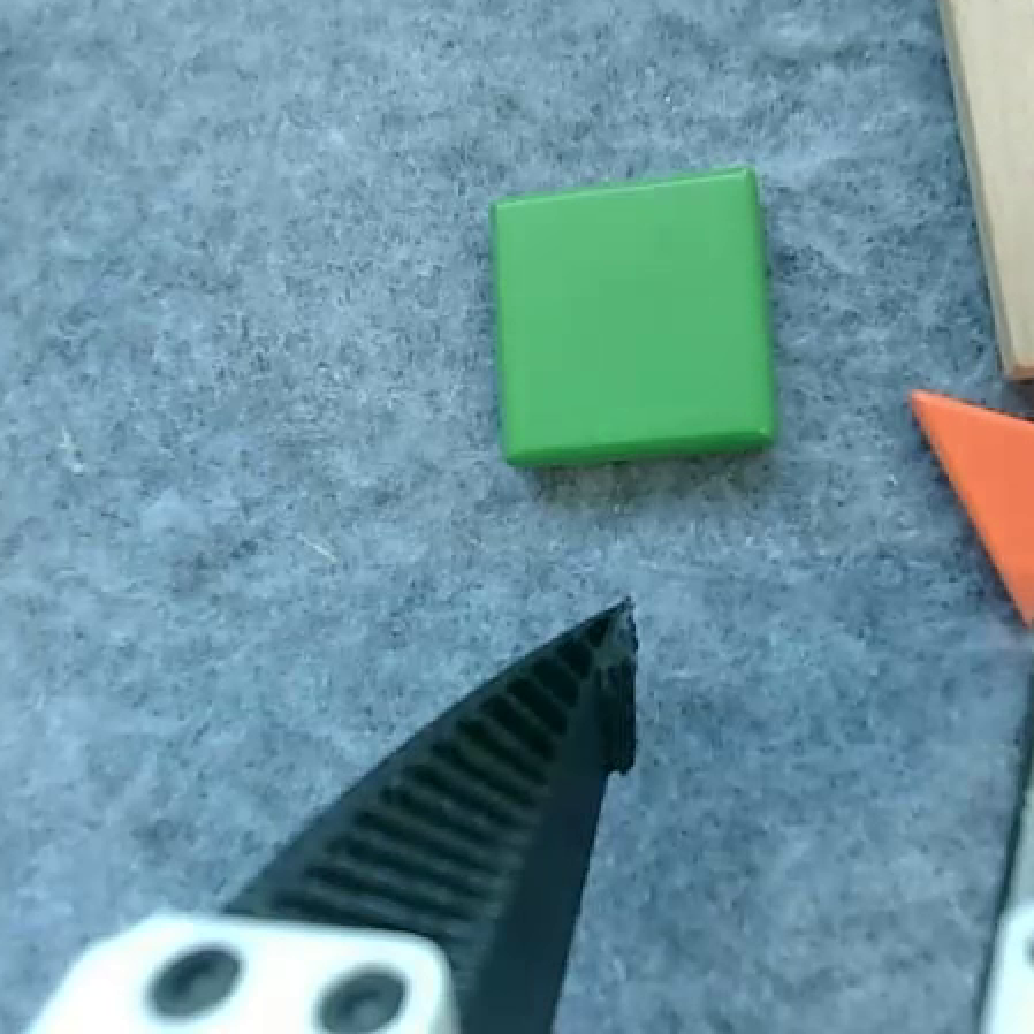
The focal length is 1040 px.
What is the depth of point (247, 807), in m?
0.140
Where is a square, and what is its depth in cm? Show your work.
Position in the image: (634, 316)
Endpoints: (619, 183), (643, 456)
Size in the image = sqrt((643 - 619)**2 + (456 - 183)**2) = 274 px
True size ~ 3.5 cm
Distance from the camera = focal length * true size / size in the image = 1040 * 3.5 / 274 = 13.3 cm
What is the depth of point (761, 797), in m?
0.130
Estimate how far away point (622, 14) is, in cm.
14.2
